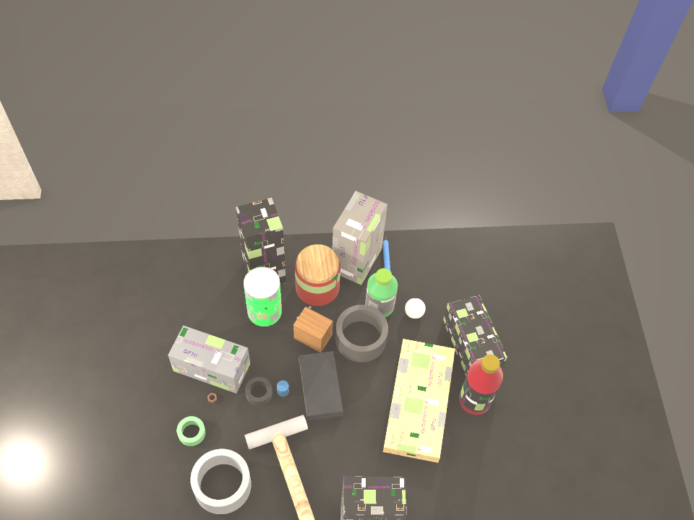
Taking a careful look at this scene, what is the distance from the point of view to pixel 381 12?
3.419 m

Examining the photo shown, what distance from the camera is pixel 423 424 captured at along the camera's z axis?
5.030 ft

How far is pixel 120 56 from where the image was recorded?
10.658ft

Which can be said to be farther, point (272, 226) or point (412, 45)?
point (412, 45)

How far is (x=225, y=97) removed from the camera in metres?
3.161

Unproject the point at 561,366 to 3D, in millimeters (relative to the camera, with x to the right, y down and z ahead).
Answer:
(407, 202, 1630)

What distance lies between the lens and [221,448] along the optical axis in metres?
1.475

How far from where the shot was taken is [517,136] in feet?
10.218

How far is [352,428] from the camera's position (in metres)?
1.552

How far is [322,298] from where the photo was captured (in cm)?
165.0

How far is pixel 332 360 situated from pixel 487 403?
29.4 centimetres

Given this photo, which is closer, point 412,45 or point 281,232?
point 281,232

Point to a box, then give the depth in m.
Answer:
[320,386], 1.567 m

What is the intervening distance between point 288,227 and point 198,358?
1374mm

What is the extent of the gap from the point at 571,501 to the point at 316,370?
1.655 feet

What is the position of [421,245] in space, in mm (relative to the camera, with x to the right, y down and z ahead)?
(153, -30, 1761)

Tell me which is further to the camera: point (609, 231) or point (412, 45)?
point (412, 45)

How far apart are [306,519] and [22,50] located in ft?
8.119
